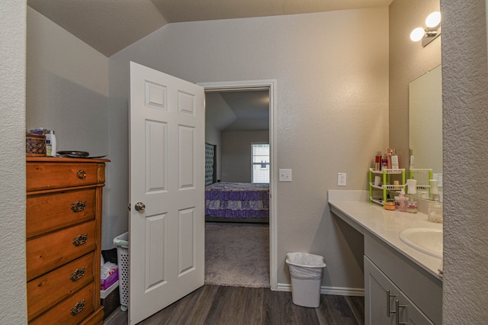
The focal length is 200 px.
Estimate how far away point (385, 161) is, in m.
1.760
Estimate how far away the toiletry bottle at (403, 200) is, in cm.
154.9
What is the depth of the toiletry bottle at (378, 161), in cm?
182.6
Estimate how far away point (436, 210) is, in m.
1.255
